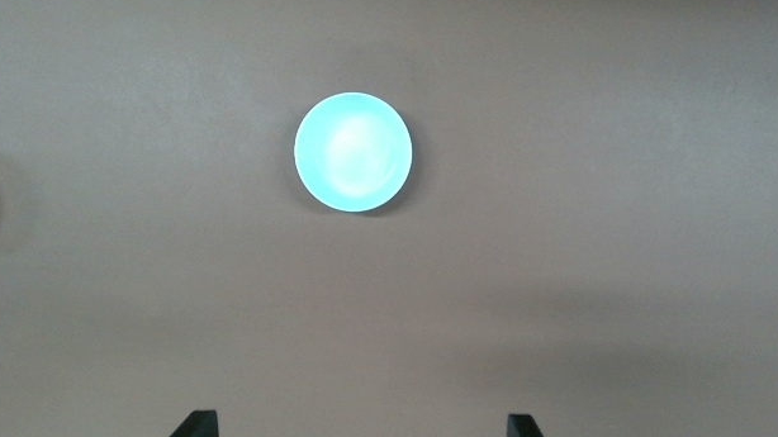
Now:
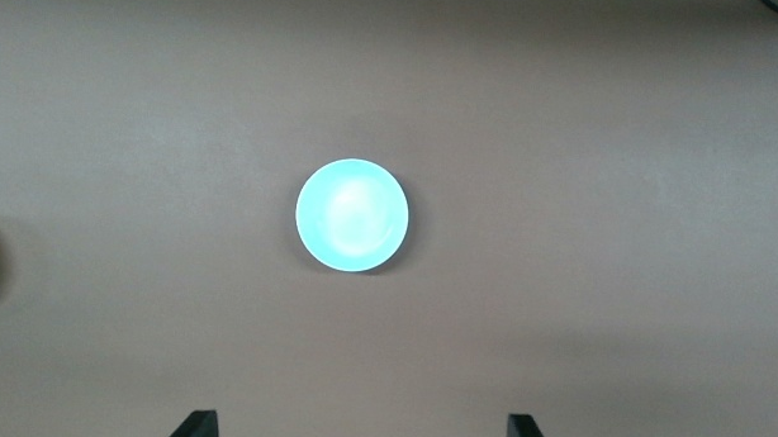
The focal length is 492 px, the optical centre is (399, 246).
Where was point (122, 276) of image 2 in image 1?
[114, 215]
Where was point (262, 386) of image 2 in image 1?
[261, 328]
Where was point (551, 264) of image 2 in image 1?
[558, 207]
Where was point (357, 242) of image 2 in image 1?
[358, 182]
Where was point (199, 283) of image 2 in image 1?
[194, 222]
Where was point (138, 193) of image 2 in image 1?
[127, 127]
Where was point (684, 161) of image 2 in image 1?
[702, 101]
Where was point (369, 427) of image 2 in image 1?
[369, 369]
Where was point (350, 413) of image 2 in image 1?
[350, 355]
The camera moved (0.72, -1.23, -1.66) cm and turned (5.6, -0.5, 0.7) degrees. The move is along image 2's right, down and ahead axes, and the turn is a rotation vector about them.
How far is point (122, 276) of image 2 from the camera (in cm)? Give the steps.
Match in image 1: (114, 215)
Lens distortion: small
With the camera's turn undone = (114, 215) rotated by (-5.6, 0.5, -0.7) degrees = (120, 267)
Parallax in y = 267 - 276 = -9 px, too small to triangulate
Depth ≈ 56.7 cm
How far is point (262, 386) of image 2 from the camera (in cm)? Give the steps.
Match in image 1: (261, 328)
Lens distortion: small
With the camera's turn undone = (261, 328) rotated by (-5.6, 0.5, -0.7) degrees = (264, 380)
Parallax in y = 380 - 386 = -6 px, too small to triangulate
Depth ≈ 57.0 cm
